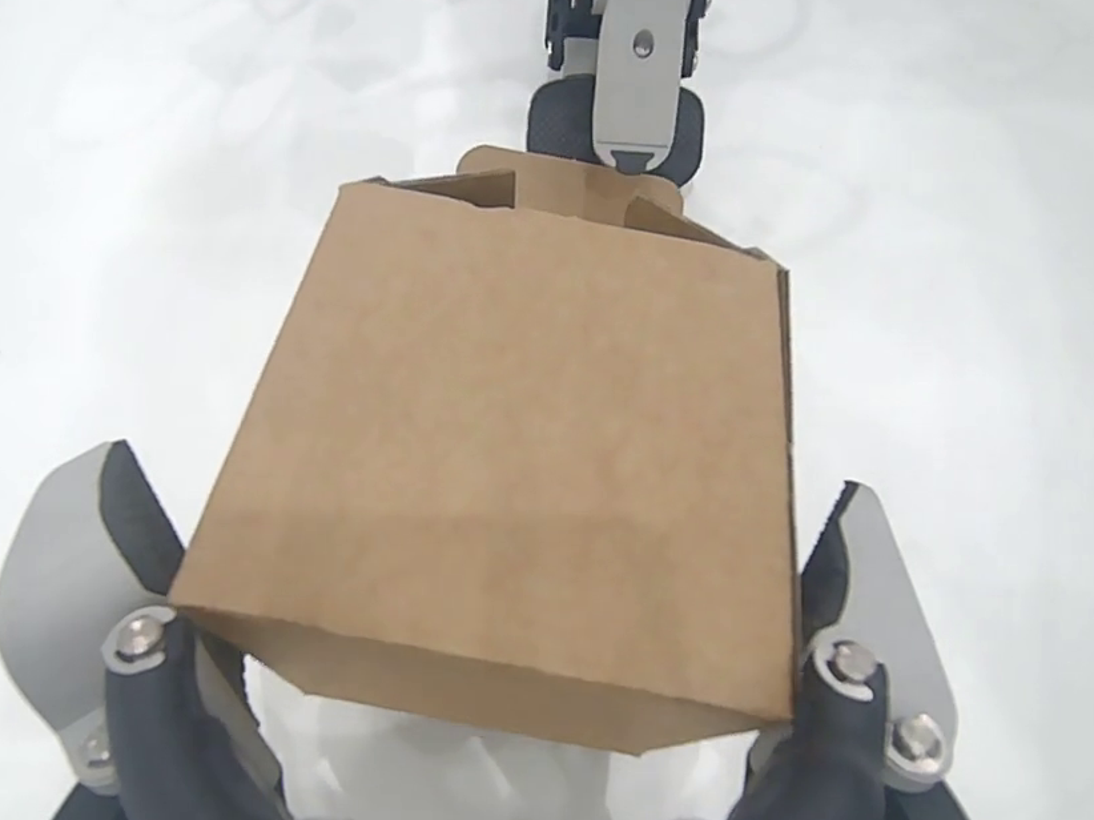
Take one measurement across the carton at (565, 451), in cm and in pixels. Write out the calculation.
True size ≈ 8.5 cm
Edges: (255, 390), (792, 497)
Size in pixels = √((792 − 255)² + (497 − 390)²) = 548 px
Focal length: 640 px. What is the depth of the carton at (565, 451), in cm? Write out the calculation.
Distance from the camera = focal length × true size ÷ size in pixels = 640 × 8.5 ÷ 548 = 9.9 cm
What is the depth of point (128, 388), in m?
0.188
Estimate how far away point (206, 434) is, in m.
0.183
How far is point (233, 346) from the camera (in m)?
0.194
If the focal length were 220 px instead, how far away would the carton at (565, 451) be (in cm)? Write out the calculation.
Distance from the camera = focal length × true size ÷ size in pixels = 220 × 8.5 ÷ 548 = 3.4 cm
